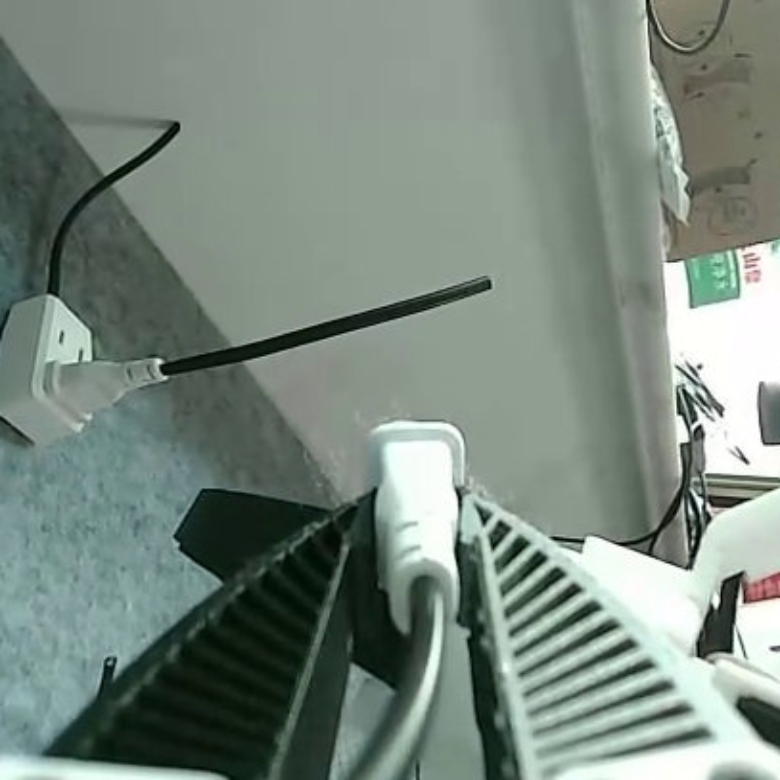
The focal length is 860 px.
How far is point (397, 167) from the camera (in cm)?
46.5
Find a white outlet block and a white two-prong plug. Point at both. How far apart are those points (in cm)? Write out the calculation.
White outlet block: at (43, 330), depth ≈ 30.9 cm
White two-prong plug: at (46, 388), depth ≈ 30.5 cm
Difference across the image ≈ 2.1 cm
Depth difference = 30.9 − 30.5 = 0.4 cm
Straight-line distance = √(difference across the image² + depth difference²) = √(2.1² + 0.4²) = 2.1 cm
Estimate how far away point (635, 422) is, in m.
0.680
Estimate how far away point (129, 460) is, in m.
0.370
